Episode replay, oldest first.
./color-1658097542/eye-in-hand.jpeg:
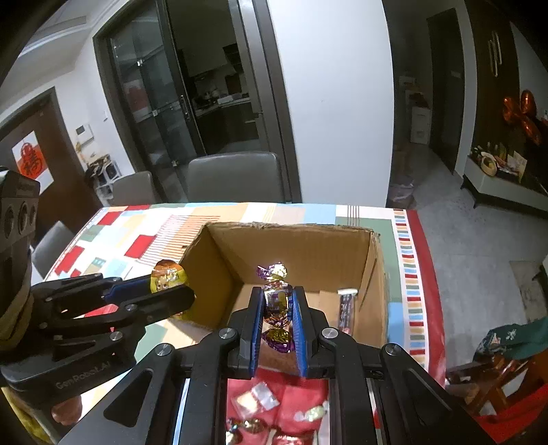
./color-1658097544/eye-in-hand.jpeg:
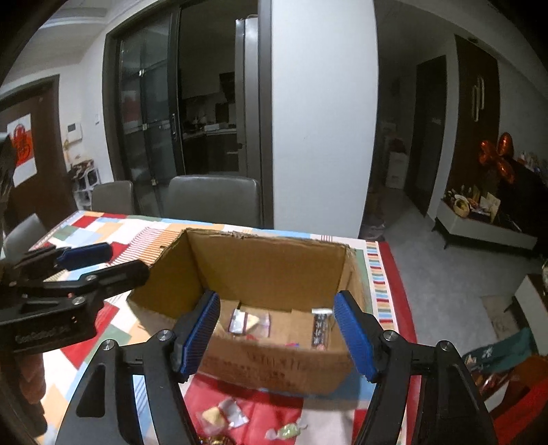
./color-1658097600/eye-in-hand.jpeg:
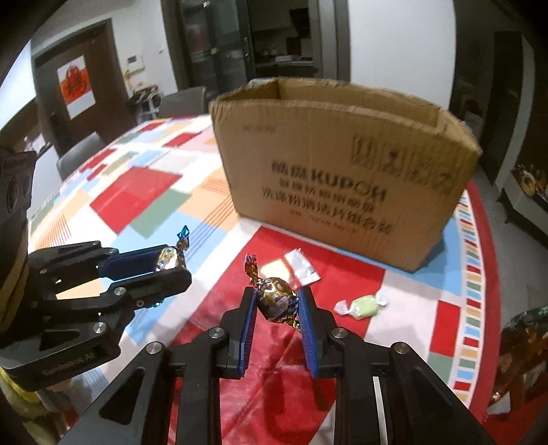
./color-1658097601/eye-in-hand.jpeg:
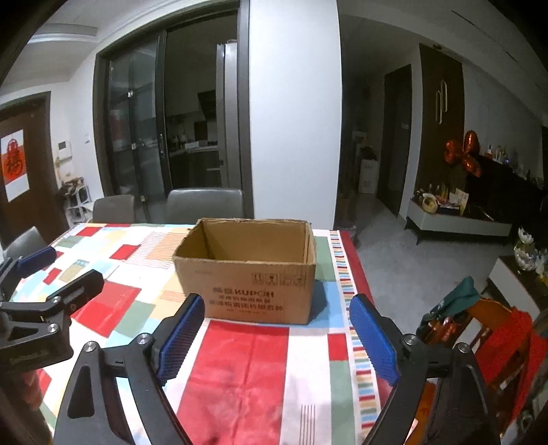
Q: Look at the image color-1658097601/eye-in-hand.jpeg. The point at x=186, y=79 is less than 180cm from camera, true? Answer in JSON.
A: {"estimate": false}
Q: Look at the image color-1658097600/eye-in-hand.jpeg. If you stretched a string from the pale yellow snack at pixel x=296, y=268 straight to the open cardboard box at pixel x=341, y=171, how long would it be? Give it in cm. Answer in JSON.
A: {"estimate_cm": 10.7}
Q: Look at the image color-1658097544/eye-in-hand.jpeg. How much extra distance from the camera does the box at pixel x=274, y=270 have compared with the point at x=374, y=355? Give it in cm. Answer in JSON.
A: {"estimate_cm": 22.6}
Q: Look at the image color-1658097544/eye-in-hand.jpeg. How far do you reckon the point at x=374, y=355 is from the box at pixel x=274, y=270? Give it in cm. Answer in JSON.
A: {"estimate_cm": 23.0}
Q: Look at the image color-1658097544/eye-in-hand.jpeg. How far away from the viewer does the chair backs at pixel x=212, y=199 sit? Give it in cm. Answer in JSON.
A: {"estimate_cm": 65.2}
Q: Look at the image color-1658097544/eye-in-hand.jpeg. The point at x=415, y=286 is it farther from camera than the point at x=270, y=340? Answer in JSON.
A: {"estimate": true}
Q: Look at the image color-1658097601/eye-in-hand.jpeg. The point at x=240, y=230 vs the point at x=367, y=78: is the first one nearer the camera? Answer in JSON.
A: {"estimate": true}
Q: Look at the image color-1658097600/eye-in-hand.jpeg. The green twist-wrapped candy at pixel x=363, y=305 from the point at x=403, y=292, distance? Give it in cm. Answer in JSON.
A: {"estimate_cm": 5.3}
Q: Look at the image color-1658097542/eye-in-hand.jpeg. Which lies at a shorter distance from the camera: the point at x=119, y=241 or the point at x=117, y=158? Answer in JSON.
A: {"estimate": "point at x=119, y=241"}
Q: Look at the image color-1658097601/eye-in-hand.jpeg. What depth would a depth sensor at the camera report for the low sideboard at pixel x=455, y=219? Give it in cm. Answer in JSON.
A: {"estimate_cm": 172.0}
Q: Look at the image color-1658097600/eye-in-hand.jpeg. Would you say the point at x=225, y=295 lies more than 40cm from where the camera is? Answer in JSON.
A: {"estimate": false}
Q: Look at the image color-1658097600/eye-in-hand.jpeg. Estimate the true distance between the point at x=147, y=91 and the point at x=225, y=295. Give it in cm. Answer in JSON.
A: {"estimate_cm": 235.5}
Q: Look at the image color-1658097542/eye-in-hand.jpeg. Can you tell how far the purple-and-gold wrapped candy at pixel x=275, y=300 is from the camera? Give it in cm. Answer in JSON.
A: {"estimate_cm": 11.1}
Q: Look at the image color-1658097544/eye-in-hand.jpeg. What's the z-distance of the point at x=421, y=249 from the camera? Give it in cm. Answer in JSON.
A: {"estimate_cm": 165.5}
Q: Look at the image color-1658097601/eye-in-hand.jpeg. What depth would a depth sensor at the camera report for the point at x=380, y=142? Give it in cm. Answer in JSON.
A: {"estimate_cm": 303.0}
